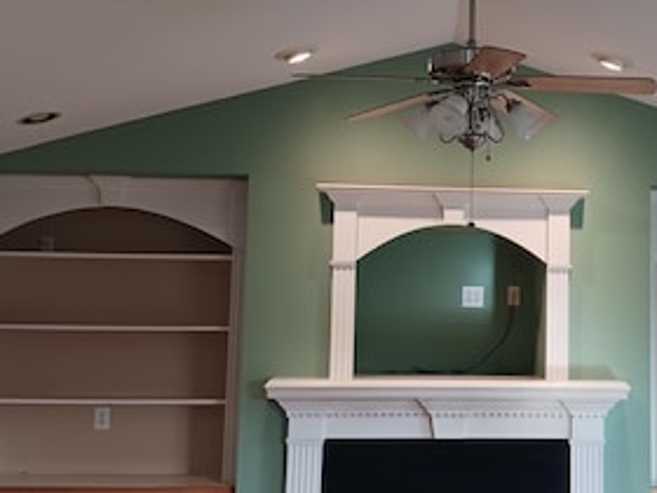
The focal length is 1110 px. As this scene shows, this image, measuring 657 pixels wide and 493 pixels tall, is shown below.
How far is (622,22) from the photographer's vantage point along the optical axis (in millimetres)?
4520

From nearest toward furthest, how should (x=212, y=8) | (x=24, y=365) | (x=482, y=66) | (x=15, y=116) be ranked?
1. (x=482, y=66)
2. (x=212, y=8)
3. (x=15, y=116)
4. (x=24, y=365)

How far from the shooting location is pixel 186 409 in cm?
627

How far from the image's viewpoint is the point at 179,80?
5.28 m

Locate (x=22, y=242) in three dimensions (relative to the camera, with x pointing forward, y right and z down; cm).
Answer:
(642, -166, -2)

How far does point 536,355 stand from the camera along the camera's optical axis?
19.2 ft

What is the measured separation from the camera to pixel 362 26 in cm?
506

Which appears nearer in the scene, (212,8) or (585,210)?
(212,8)

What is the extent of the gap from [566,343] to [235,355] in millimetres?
1742

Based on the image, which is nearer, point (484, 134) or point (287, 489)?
point (484, 134)

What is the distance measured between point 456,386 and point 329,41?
1.74m

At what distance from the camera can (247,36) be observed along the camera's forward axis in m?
4.81

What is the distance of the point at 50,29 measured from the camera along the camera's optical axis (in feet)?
13.7

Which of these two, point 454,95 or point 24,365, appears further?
point 24,365

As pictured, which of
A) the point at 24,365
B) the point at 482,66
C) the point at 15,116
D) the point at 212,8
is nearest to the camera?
the point at 482,66

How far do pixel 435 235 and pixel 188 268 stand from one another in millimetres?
1374

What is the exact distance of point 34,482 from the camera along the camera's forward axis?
5848 mm

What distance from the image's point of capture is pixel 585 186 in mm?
5643

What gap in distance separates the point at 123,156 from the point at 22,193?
60cm

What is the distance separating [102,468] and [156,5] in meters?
3.00

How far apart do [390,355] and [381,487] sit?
79 centimetres

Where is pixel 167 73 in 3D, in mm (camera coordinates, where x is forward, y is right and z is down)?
(5116, -708, -774)

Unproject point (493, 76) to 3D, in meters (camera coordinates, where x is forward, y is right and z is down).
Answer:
(3.32, 0.50, -0.51)
